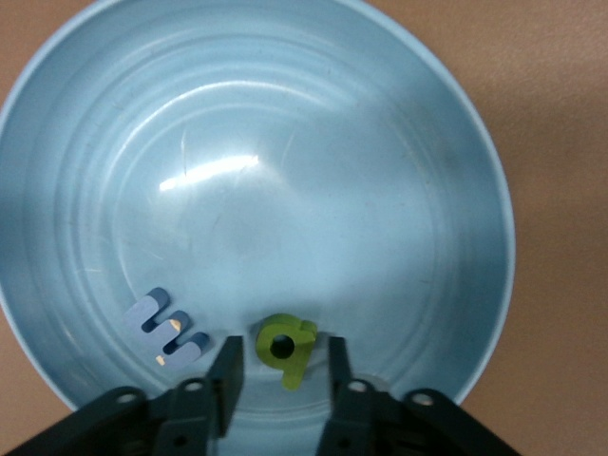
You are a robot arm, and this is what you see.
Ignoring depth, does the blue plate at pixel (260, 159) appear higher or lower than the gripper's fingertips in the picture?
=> Higher
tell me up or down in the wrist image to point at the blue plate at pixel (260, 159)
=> Up
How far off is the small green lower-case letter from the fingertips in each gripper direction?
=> 0.001 m to the right; 0.017 m up; 0.003 m back
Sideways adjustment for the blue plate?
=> 0.008 m to the left
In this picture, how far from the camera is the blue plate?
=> 0.147 m
